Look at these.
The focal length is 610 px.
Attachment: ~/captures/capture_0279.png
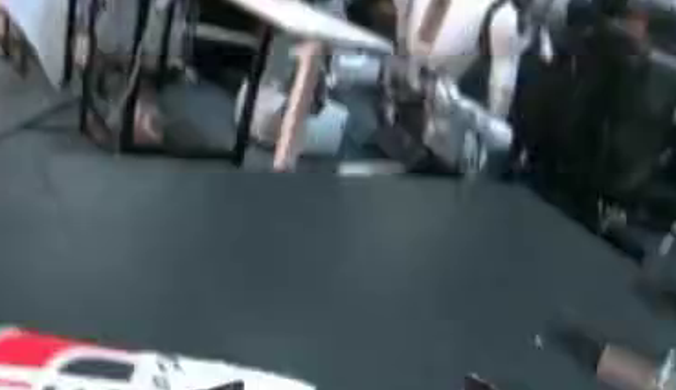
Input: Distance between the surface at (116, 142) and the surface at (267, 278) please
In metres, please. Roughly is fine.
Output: 2.1
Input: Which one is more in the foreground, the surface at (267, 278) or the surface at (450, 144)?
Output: surface at (267, 278)
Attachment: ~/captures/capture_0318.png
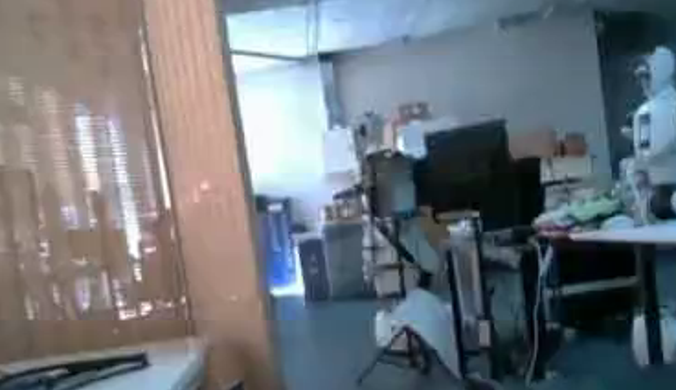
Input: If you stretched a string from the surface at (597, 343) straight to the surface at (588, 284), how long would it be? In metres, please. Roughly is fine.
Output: 0.5
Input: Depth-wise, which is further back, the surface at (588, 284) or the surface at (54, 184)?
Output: surface at (588, 284)
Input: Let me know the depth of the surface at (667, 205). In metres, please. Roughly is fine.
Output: 2.7
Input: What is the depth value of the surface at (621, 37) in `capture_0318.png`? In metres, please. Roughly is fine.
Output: 7.5
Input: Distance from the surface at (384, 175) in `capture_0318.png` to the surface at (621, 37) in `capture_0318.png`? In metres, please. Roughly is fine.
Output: 5.6
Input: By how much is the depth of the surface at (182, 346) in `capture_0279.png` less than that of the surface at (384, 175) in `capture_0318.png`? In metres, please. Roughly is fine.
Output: 2.8
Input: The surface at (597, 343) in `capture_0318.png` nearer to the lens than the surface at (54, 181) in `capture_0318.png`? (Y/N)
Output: N
